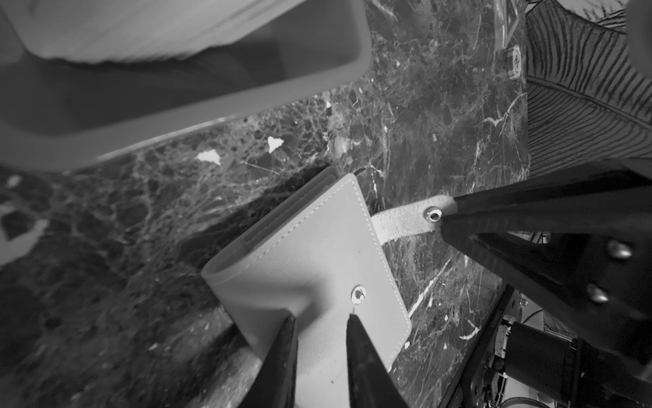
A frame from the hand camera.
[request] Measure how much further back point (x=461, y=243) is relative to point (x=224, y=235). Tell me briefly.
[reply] Relative to point (x=224, y=235), point (x=461, y=243) is further back by 4 centimeters.
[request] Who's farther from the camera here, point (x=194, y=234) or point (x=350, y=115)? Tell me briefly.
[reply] Between point (x=350, y=115) and point (x=194, y=234), the one that lies farther from the camera is point (x=350, y=115).
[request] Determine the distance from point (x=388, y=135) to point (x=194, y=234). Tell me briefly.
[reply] Point (x=388, y=135) and point (x=194, y=234) are 13 centimeters apart.
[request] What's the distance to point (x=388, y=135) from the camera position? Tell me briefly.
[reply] From where the picture was taken, point (x=388, y=135) is about 15 centimeters away.
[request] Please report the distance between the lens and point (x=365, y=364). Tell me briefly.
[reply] Looking through the camera, point (x=365, y=364) is about 7 centimeters away.
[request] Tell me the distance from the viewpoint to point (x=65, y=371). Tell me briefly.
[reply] Seen from the camera, point (x=65, y=371) lies at a depth of 7 centimeters.
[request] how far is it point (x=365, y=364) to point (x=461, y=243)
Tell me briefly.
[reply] The estimated distance from point (x=461, y=243) to point (x=365, y=364) is 10 centimeters.
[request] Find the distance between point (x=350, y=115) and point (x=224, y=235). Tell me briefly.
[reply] The estimated distance from point (x=224, y=235) to point (x=350, y=115) is 9 centimeters.
